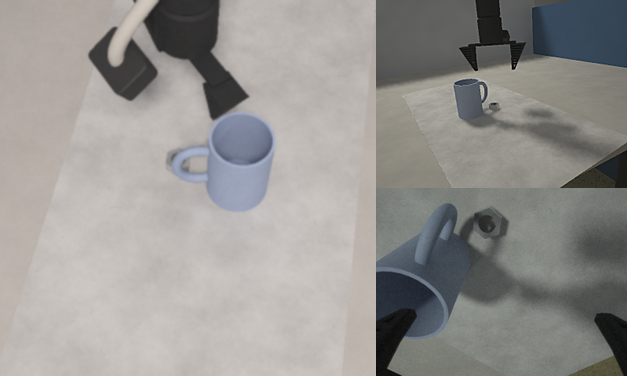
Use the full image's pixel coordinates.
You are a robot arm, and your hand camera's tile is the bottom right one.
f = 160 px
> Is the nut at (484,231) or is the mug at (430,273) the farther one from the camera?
the nut
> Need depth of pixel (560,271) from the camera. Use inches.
8 in
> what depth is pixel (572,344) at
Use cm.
27 cm
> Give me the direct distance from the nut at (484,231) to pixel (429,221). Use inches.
3 in
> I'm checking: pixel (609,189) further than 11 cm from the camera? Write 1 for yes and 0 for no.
1
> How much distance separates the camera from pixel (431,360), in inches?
12 in
